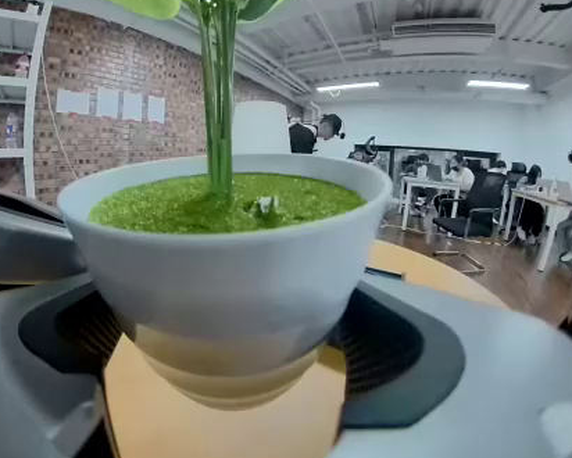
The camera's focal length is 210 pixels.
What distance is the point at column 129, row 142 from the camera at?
1642 mm or so.
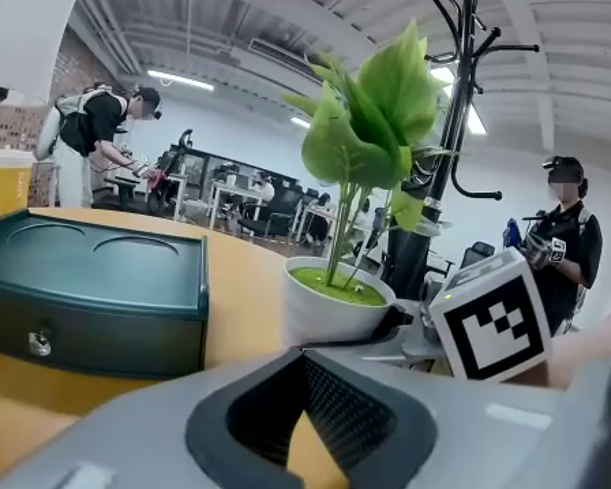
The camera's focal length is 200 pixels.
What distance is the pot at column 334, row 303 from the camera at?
145 mm or so.
